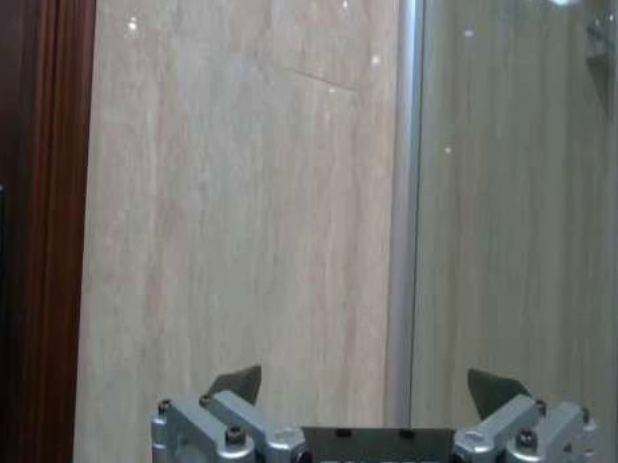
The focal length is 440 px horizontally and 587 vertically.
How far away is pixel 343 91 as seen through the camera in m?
0.675

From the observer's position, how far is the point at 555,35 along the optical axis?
56.9 cm

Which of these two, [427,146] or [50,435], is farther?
[427,146]

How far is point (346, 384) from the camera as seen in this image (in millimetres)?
678

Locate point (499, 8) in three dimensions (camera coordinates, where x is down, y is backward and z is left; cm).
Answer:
(-25.7, -65.0, -29.3)

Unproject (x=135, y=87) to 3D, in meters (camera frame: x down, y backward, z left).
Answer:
(-0.132, -0.549, 0.211)

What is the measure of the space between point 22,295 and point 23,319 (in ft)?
0.068

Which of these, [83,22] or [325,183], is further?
[325,183]

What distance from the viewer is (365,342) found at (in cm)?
69.4

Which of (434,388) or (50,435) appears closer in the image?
(50,435)

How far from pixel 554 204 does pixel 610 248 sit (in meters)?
0.085

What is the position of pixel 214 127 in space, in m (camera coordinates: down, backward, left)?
(-0.104, -0.589, 0.125)

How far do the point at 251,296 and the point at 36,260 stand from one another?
0.822 ft

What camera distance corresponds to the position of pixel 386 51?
0.712 m

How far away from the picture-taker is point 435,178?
72.0 centimetres

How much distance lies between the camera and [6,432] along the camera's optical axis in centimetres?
53.2

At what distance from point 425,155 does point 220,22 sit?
0.363 meters

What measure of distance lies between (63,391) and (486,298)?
22.09 inches

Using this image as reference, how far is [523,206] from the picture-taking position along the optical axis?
594 millimetres

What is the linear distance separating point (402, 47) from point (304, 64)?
18.9cm

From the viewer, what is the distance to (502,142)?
0.631 meters
